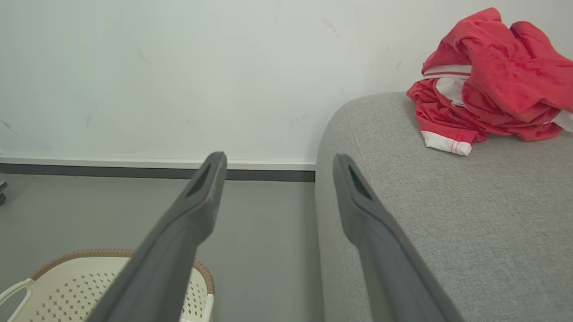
1. Would the basket seen at (68, 286) be on the left or right hand side of a person facing the camera head-on?
right
2. Should a centred tool travel away from or towards the right side of the frame to grab the red garment seen at (524, 84)?
towards
